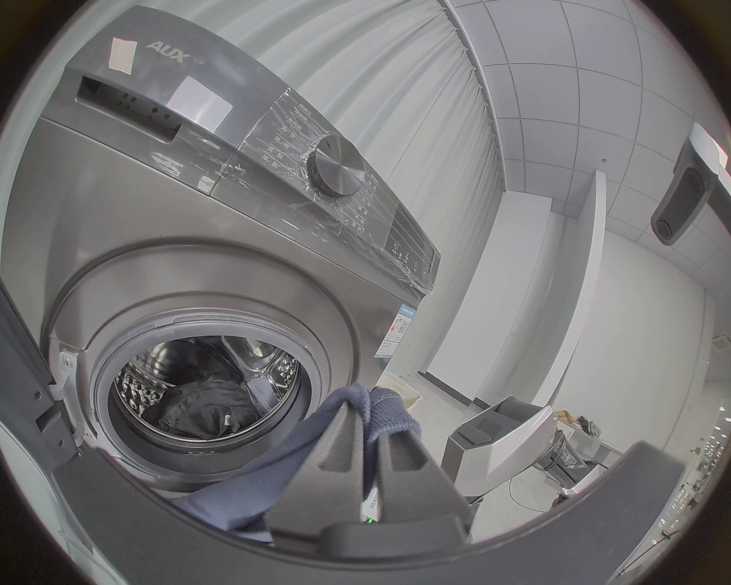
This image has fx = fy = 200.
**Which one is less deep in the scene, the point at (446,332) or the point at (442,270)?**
the point at (442,270)

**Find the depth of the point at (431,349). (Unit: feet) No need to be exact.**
around 7 feet

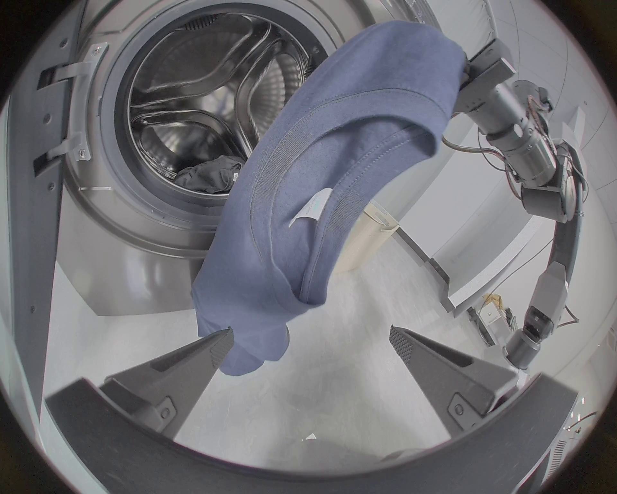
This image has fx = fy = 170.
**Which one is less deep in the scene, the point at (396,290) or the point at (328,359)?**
the point at (328,359)

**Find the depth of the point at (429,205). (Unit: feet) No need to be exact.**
around 6 feet

